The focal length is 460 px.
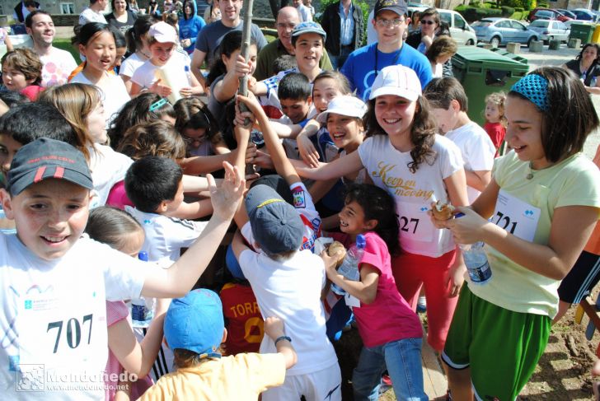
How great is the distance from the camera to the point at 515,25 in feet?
89.5

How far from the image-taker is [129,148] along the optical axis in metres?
3.01

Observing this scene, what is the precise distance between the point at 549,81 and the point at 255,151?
1810mm

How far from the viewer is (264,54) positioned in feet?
16.5

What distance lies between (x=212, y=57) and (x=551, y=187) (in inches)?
174

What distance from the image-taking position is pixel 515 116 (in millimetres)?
1936

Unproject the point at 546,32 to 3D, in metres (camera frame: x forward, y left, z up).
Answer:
(28.14, -15.14, 10.35)

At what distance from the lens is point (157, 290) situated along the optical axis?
1.69 m

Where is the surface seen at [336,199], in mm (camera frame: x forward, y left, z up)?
(3322, -267, 6)

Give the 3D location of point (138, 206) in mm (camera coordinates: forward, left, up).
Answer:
(2441, 865, -31)

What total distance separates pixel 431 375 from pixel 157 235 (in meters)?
2.01

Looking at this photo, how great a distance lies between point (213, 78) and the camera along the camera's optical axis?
13.8 ft

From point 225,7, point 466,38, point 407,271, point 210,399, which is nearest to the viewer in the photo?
point 210,399

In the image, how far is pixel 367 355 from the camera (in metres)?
2.57

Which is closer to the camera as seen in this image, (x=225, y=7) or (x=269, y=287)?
(x=269, y=287)

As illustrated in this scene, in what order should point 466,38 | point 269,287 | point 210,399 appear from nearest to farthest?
point 210,399, point 269,287, point 466,38

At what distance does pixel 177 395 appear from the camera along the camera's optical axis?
5.62 feet

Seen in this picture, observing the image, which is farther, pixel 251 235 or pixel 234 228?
pixel 234 228

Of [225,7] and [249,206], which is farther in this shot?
[225,7]

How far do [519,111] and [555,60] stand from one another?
75.7ft

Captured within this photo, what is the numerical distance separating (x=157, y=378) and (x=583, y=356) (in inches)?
118

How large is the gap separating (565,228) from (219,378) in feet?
5.00

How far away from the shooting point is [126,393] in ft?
6.36
